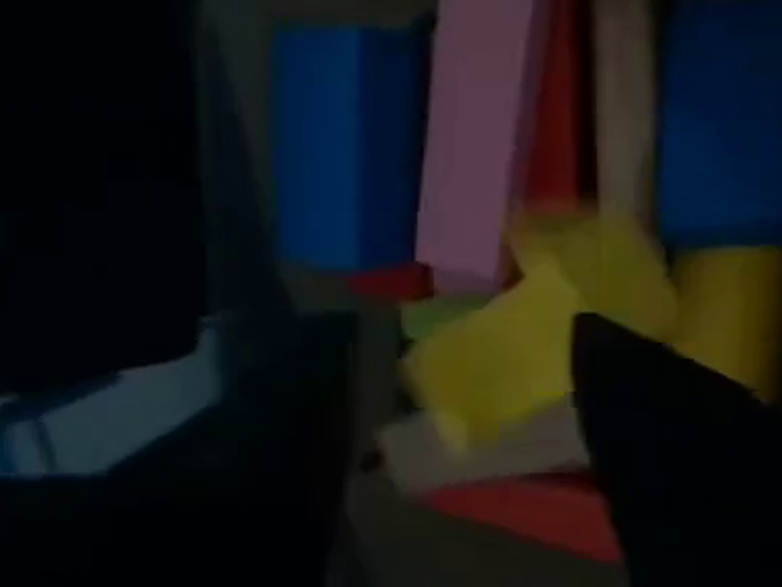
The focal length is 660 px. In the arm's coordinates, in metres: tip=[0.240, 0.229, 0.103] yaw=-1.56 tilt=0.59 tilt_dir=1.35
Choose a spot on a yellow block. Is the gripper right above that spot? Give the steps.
Yellow block: at (508, 353)
Spot straight below the gripper: (571, 264)
Gap right in the image ≈ -0.013 m
Gap up in the image ≈ -0.023 m
Image right, in the arm's axes = (cos(yaw), sin(yaw)) = (cos(-1.56), sin(-1.56)) = (0.011, -1.000)
Image up, in the arm's axes = (-sin(yaw), cos(yaw)) = (1.000, 0.011)
Move = gap right * image right + gap up * image up = -0.013 * (0.011, -1.000) + (-0.023) * (1.000, 0.011) = (-0.023, 0.013) m
Goal = tip + move = (0.240, 0.229) + (-0.023, 0.013) = (0.217, 0.242) m
Length of the move = sqrt((-0.023)^2 + 0.013^2) = 0.026 m
Lined up (within 0.02 m)? 0.026 >= 0.02, so no
